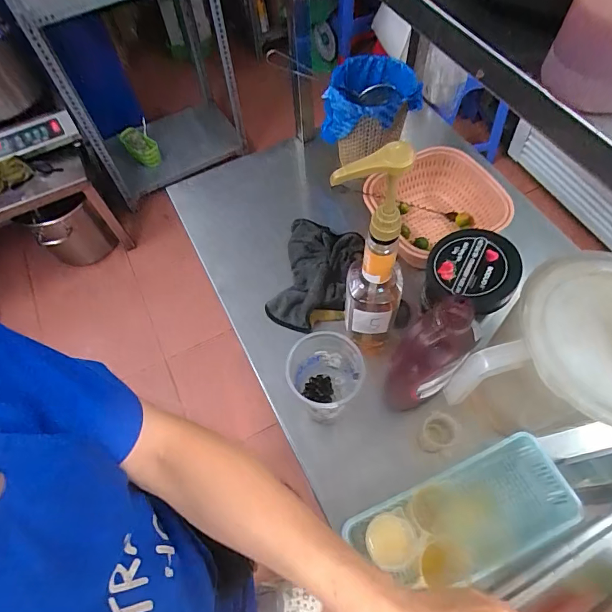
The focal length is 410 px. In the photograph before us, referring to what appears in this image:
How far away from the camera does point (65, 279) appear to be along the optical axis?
1665mm

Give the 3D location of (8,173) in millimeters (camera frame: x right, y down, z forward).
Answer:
(-976, -434, 1359)

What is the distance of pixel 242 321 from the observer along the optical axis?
27.26 inches

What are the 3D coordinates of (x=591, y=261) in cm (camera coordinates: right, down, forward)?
(29.5, -4.6, 42.8)

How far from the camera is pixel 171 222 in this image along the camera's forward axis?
184.6 centimetres

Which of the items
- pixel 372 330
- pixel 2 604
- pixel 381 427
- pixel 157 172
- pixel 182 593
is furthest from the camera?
pixel 157 172

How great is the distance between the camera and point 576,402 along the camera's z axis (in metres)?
0.376

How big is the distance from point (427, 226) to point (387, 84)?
0.849 ft

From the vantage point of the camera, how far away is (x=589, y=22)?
0.279 m

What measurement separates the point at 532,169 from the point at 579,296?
170.1 cm

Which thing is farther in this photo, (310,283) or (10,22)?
(10,22)

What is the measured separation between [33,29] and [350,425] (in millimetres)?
1461

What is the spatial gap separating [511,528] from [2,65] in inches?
69.37

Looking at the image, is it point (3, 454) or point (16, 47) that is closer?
point (3, 454)

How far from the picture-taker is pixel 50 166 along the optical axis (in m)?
1.383

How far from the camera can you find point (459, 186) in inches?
29.41

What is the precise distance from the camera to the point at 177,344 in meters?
1.881

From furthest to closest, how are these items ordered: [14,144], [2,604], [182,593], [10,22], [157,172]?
[157,172]
[14,144]
[10,22]
[182,593]
[2,604]

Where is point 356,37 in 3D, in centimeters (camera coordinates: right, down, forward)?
(26.2, -140.3, 216.6)

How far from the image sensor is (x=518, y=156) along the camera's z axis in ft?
5.908

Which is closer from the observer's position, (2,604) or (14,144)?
(2,604)

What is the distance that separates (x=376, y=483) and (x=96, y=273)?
1498mm

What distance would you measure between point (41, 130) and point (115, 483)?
148.5cm
